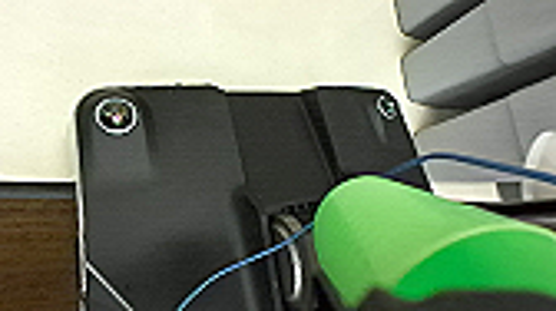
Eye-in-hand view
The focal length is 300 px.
So how far away from us is the green bowl @ (415,239) in this picture? Measure in cm. -> About 12.9 cm.
Compared with the surface at (279,272), is the surface at (481,31) closer to the camera? Reply YES or NO. -> NO.
From the camera's point of view, which is nearer: the surface at (385,90) or the surface at (193,167)? -> The surface at (193,167).
What's the depth of the surface at (150,133) in this frame? Measure in cm. -> About 43.7 cm.
Report the depth value at the surface at (117,114). Measure in cm. -> About 42.4 cm.
How far off is the surface at (220,167) from whoever took this picture? Measure in cm. -> About 45.6 cm.
If I drew a straight line from the surface at (481,31) to the green bowl @ (415,239), how long would it be? Measure in cm. -> About 88.4 cm.
